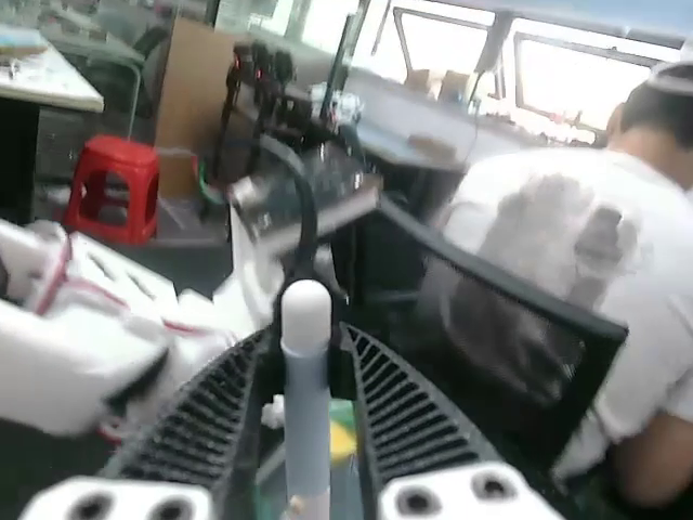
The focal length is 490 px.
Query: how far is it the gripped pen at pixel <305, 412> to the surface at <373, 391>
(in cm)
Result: They're about 3.4 cm apart.
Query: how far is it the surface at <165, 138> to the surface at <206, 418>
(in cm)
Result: They're about 227.4 cm apart.
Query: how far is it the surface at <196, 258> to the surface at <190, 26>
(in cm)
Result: They're about 175.7 cm apart.
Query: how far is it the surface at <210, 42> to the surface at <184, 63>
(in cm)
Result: They're about 14.3 cm apart.
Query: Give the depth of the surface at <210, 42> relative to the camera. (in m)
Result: 2.116 m or so.
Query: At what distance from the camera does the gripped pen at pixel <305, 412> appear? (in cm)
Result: Somewhere near 13.2 cm.
